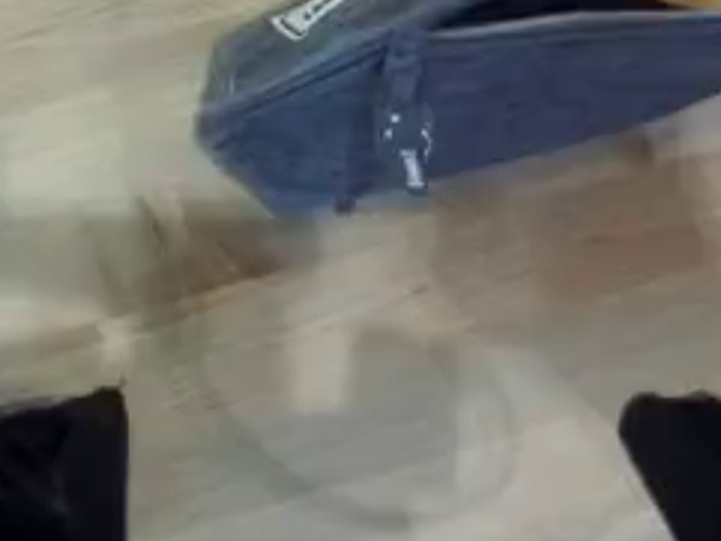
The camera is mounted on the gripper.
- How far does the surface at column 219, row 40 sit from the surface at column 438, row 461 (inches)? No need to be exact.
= 8
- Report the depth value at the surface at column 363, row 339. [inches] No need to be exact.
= 18
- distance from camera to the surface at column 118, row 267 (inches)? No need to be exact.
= 17
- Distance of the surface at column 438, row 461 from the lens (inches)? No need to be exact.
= 18
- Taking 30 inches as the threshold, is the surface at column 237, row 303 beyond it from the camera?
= No
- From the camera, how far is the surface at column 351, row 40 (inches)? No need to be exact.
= 15
